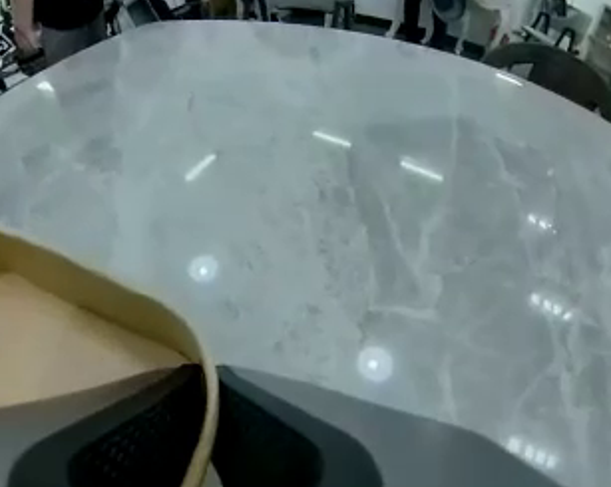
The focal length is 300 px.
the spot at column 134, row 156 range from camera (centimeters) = 19
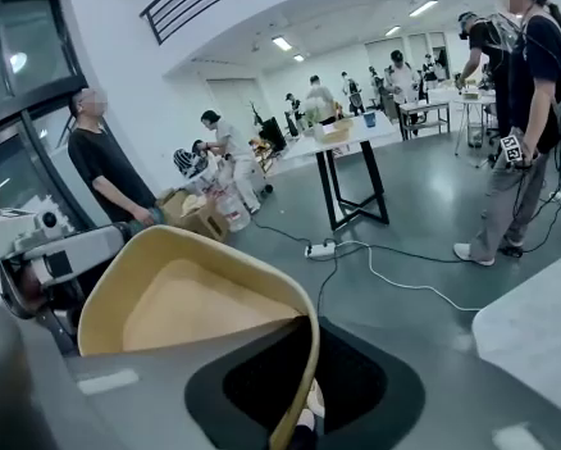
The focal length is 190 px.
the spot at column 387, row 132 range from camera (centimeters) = 87
